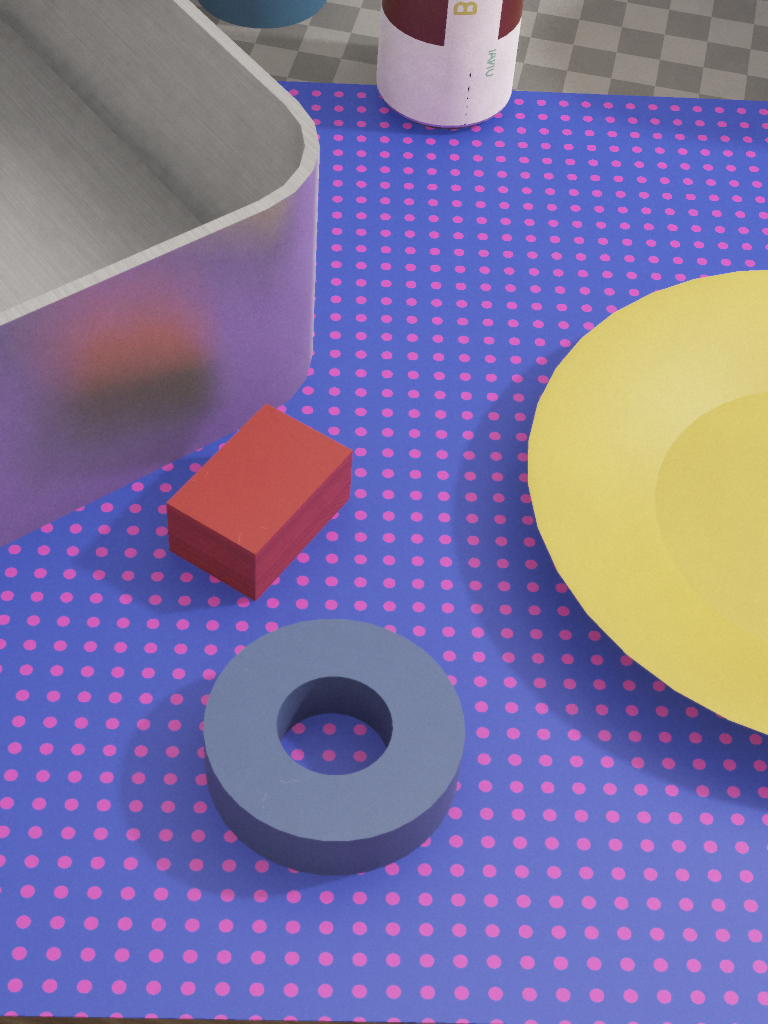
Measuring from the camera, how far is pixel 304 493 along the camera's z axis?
1.754 feet

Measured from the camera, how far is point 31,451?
523mm

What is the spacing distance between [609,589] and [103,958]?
180 mm

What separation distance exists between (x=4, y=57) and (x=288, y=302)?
0.214 m

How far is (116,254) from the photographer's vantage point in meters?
0.625

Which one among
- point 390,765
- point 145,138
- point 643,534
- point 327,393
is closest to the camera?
point 390,765

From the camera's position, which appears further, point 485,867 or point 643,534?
point 643,534

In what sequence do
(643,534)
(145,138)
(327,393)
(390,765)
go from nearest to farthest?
1. (390,765)
2. (643,534)
3. (327,393)
4. (145,138)

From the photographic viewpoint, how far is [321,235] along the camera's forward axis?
2.106 ft

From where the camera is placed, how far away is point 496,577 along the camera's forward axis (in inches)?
21.56

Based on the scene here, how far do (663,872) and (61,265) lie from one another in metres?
0.296

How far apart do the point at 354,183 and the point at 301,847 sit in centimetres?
28.5

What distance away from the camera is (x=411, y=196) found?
0.658 meters

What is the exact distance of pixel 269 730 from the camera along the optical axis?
1.594ft

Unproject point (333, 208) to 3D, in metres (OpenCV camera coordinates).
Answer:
(-0.019, -0.111, 0.652)

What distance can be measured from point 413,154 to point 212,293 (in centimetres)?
17.5

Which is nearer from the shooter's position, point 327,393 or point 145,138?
point 327,393

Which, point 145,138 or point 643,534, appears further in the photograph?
point 145,138

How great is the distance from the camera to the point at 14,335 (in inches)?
19.14

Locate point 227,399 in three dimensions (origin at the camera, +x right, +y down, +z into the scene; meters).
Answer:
(-0.050, -0.036, 0.566)

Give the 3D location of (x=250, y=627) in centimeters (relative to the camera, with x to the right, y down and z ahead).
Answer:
(-4.0, 3.4, 53.0)

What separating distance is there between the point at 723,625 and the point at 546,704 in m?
0.061

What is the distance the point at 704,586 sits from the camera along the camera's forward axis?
0.545 m
